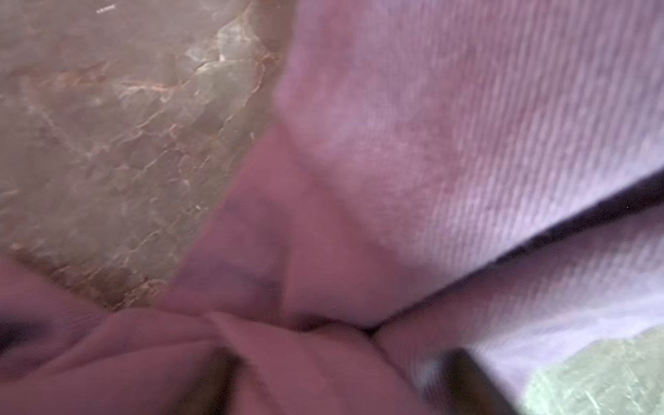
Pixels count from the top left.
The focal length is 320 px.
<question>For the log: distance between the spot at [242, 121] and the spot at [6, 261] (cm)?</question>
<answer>8.8</answer>
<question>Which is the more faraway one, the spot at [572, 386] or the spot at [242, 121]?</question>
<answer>spot at [572, 386]</answer>
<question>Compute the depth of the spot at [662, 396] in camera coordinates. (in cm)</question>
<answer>14.5</answer>
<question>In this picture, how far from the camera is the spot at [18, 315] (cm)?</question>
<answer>10.7</answer>
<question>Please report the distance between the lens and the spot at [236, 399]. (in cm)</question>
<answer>7.9</answer>
